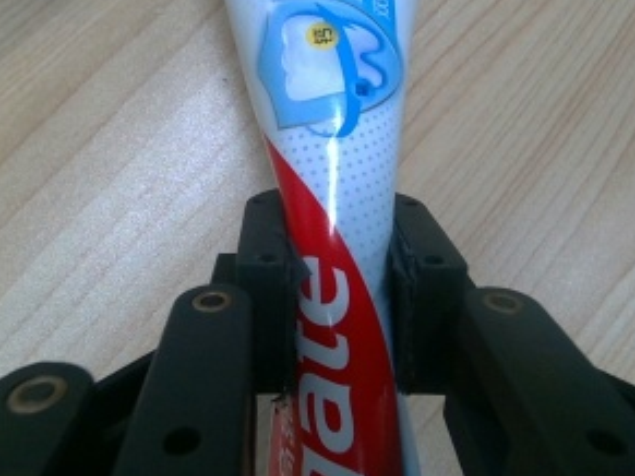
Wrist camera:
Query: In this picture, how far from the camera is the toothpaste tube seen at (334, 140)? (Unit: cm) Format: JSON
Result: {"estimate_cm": 8.6}
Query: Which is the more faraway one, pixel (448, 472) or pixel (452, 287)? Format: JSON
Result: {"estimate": "pixel (448, 472)"}
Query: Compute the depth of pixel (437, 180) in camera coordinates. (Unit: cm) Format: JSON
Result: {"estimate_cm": 12.7}
